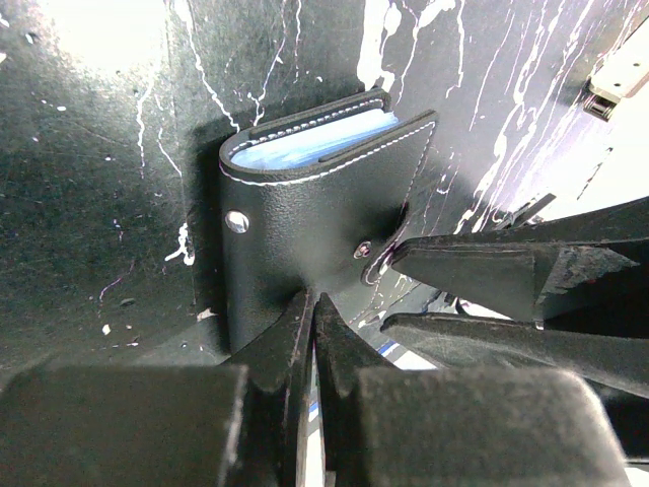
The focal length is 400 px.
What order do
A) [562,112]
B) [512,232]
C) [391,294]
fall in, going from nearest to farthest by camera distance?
[512,232] → [391,294] → [562,112]

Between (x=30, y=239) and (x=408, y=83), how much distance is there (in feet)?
0.412

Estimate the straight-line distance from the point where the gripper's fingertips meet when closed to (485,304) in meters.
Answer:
0.071

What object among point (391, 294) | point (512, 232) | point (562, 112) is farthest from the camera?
point (562, 112)

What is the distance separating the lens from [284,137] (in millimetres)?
108

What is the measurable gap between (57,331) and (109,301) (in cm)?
1.4

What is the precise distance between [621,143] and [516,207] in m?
0.318

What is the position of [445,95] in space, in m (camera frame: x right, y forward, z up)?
(0.054, 0.167, 0.064)

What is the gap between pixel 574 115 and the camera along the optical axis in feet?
1.101

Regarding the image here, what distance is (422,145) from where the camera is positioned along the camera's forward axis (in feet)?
0.438

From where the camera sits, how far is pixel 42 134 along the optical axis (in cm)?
7.3

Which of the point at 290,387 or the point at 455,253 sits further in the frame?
the point at 455,253

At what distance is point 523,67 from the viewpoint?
20.6 centimetres

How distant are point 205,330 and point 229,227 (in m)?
0.055

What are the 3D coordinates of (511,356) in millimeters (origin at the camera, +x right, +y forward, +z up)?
(62, 125, -35)

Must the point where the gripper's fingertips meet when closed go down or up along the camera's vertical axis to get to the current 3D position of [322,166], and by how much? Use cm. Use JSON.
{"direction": "up", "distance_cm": 3.9}

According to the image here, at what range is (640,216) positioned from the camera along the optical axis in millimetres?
123

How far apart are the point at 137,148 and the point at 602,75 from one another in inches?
14.26

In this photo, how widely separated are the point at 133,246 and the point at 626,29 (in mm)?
379

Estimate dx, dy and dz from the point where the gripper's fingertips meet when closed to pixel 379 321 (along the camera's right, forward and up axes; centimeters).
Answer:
(4.7, 13.8, -3.5)

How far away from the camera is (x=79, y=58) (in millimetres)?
70

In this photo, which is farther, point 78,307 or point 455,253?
point 455,253

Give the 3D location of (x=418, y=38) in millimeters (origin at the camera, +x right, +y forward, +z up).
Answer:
(34, 133, 70)

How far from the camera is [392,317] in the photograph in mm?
138

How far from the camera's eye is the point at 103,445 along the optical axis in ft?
0.099

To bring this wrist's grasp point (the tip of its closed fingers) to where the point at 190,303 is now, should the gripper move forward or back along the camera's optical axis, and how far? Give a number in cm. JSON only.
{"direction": "back", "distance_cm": 1.9}
